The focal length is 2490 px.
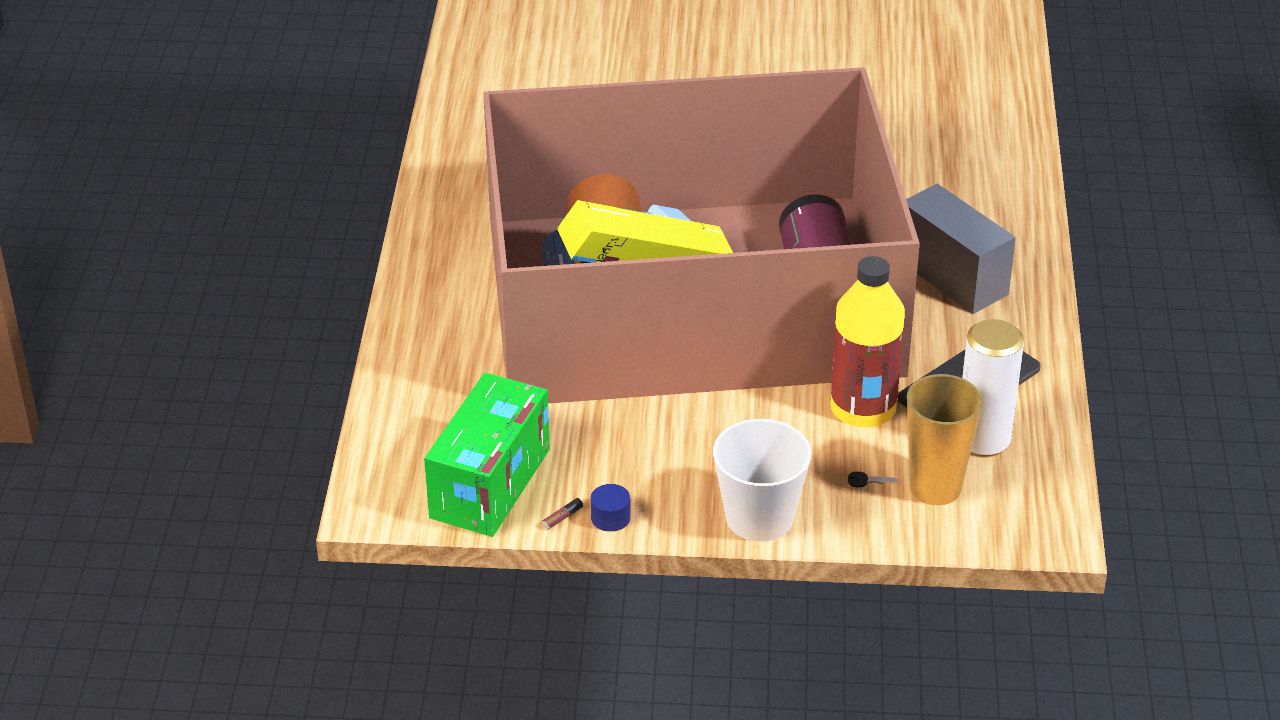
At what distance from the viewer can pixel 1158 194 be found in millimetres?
4208

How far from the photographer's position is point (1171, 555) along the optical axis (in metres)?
3.562

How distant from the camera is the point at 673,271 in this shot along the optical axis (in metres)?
2.370

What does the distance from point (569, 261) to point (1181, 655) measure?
1298 millimetres

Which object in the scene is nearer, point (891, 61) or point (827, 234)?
point (827, 234)

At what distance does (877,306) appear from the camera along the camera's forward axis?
2.350 metres

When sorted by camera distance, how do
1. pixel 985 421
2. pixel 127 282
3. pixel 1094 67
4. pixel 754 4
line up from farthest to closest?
pixel 1094 67
pixel 127 282
pixel 754 4
pixel 985 421

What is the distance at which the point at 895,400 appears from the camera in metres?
2.436

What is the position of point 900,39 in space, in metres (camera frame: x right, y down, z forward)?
(0.309, -0.380, 2.949)

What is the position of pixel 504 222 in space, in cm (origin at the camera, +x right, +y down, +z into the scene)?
(-14.6, -14.8, 267.9)

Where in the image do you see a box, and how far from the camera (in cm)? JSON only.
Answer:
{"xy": [487, 454], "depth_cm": 229.2}

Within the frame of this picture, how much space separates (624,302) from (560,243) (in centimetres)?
20.2

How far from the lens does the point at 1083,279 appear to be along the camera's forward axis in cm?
403.7

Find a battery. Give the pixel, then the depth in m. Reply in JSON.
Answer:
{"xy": [562, 513], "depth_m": 2.332}

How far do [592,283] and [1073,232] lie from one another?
192.5 cm

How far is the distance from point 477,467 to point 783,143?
1.910 ft

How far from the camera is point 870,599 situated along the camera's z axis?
3499 mm

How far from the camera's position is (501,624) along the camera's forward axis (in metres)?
3.465
